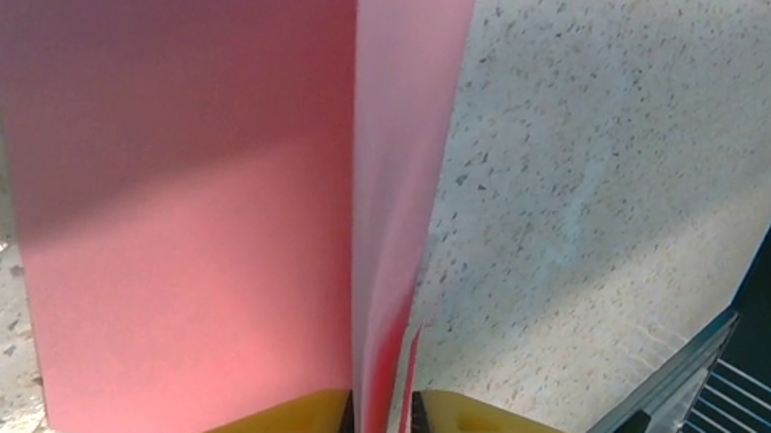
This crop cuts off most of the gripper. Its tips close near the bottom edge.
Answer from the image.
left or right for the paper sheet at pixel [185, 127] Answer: Easy: left.
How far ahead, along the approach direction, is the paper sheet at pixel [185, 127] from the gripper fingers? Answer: That'd be 3 cm.
